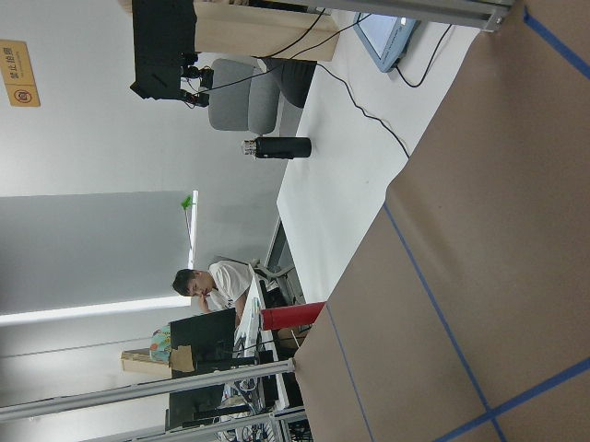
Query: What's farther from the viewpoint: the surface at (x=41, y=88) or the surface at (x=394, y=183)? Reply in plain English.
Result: Depth comparison of the surface at (x=41, y=88) and the surface at (x=394, y=183): the farther is the surface at (x=41, y=88).
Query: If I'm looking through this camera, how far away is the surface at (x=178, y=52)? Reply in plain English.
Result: The surface at (x=178, y=52) has a depth from the camera of 111.7 cm.
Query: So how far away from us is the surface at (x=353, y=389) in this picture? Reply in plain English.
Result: In camera coordinates, the surface at (x=353, y=389) has a depth of 100.4 cm.
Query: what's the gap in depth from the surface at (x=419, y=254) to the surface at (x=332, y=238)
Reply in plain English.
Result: Taking the surface at (x=419, y=254) as the reference, the surface at (x=332, y=238) is farther away by 58.2 cm.
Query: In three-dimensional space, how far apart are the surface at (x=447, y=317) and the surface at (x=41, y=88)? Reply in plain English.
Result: A straight line from the surface at (x=447, y=317) to the surface at (x=41, y=88) would be 261.4 cm long.
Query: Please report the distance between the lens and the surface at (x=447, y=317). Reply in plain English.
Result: Along the camera's viewing axis, the surface at (x=447, y=317) is 67.4 cm out.
